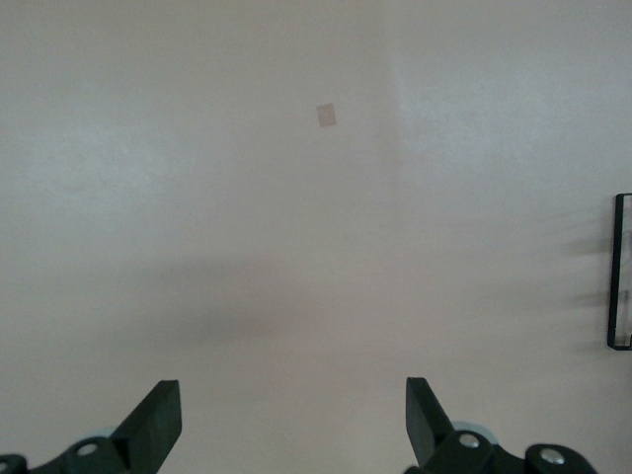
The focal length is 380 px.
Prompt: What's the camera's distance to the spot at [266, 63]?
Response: 52.6 centimeters

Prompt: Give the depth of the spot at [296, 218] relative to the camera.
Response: 55.6 centimeters

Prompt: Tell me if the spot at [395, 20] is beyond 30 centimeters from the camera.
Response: yes

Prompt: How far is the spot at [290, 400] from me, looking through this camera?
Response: 59.7 centimeters

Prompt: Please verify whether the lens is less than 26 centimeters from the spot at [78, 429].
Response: no

